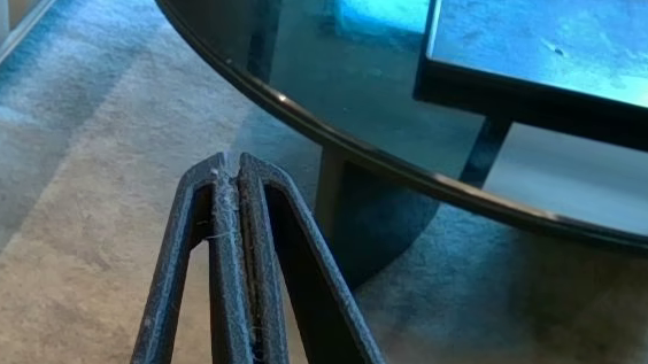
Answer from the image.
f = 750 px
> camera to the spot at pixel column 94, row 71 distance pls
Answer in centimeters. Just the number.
128.5
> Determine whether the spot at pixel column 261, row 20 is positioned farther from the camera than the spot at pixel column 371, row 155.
yes
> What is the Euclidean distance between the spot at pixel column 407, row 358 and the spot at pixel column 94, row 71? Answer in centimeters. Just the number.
72.6
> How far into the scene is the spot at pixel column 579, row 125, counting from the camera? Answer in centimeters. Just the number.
63.9
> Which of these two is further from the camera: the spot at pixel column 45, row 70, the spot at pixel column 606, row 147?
spot at pixel column 45, row 70
